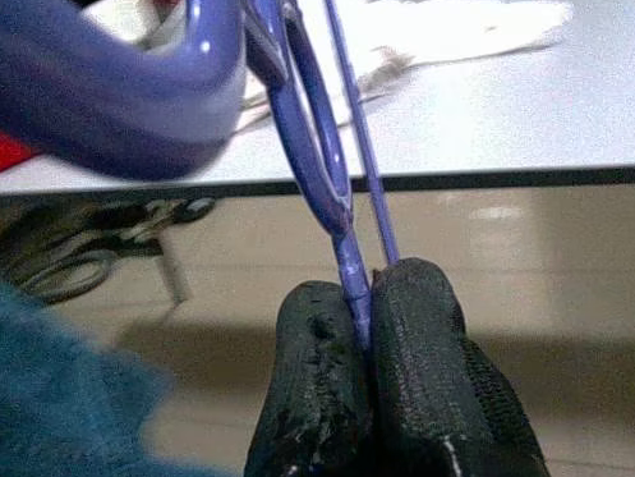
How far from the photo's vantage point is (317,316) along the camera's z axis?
77 millimetres

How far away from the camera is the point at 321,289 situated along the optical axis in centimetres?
8.5

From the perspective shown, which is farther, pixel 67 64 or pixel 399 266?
pixel 399 266

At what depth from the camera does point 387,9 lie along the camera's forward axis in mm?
590

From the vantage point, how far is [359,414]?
6.1 cm

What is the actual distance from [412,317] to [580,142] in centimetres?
43.1

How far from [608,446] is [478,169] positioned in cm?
81.1

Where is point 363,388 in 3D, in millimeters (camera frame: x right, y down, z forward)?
(6, 19, 66)

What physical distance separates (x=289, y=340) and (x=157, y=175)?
29 millimetres

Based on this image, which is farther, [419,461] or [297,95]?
[297,95]

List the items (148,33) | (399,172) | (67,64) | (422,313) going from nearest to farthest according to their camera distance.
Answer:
(67,64)
(422,313)
(399,172)
(148,33)

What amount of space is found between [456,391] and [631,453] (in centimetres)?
109.4

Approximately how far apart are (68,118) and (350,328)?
46 mm

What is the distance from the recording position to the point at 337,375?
2.57 inches

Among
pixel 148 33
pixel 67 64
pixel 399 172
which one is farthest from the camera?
pixel 148 33

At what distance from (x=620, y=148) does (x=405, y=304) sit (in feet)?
1.411

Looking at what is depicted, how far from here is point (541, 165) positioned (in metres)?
0.398

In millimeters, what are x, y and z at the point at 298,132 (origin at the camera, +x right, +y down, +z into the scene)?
(-3, -16, 80)

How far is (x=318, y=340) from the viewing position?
71 mm

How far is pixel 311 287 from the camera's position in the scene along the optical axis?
0.085 meters

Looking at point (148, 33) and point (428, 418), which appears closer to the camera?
point (428, 418)

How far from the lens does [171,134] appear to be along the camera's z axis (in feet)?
0.190

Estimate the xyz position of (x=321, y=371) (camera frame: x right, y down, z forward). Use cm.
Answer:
(0.1, 1.7, 6.5)
